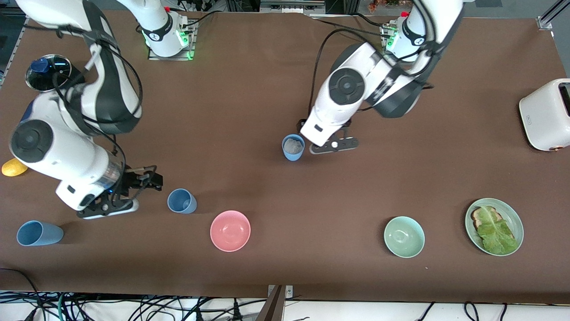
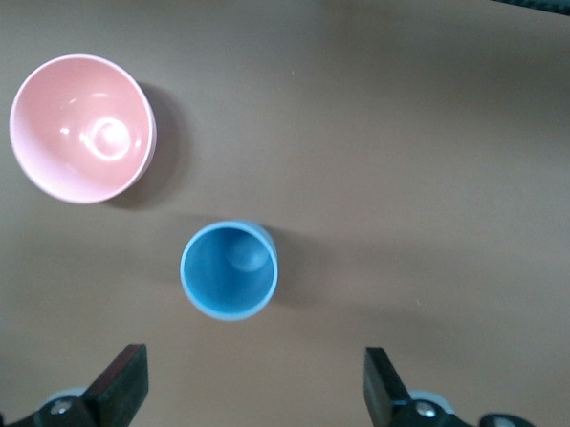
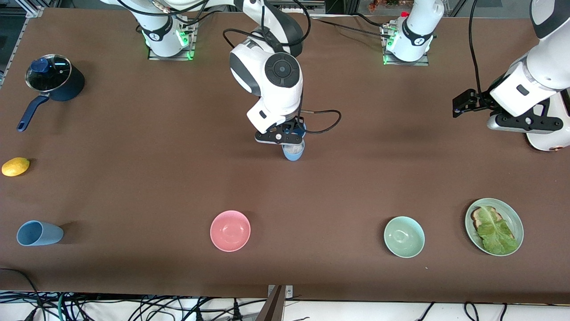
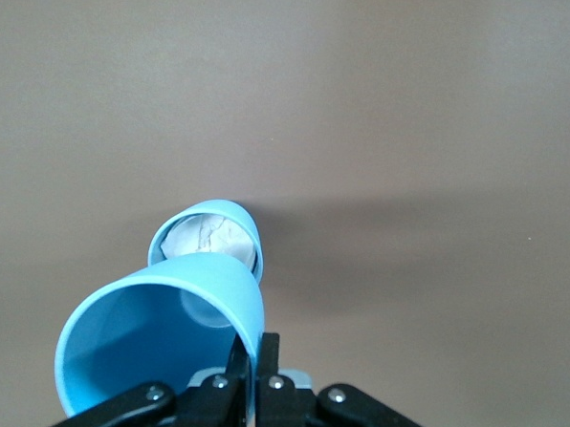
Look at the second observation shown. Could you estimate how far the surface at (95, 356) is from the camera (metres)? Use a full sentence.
Measured from the camera, the surface at (95, 356) is 0.419 m away.
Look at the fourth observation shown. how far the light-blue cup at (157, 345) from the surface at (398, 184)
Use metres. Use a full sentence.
The distance from the light-blue cup at (157, 345) to the surface at (398, 184) is 0.260 m.
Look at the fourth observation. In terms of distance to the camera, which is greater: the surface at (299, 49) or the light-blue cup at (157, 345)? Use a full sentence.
Between the surface at (299, 49) and the light-blue cup at (157, 345), the more distant from the lens is the surface at (299, 49).
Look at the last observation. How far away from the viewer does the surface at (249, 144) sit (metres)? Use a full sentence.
Along the camera's viewing axis, the surface at (249, 144) is 0.342 m out.
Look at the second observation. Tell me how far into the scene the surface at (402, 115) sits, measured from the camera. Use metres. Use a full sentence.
Along the camera's viewing axis, the surface at (402, 115) is 0.383 m out.
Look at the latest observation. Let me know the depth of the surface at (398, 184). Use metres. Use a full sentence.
The depth of the surface at (398, 184) is 0.356 m.
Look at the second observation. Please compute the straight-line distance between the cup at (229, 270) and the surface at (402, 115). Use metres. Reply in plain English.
Straight-line distance, the cup at (229, 270) to the surface at (402, 115): 0.242 m.
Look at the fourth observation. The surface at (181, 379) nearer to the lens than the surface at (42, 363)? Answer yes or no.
Yes
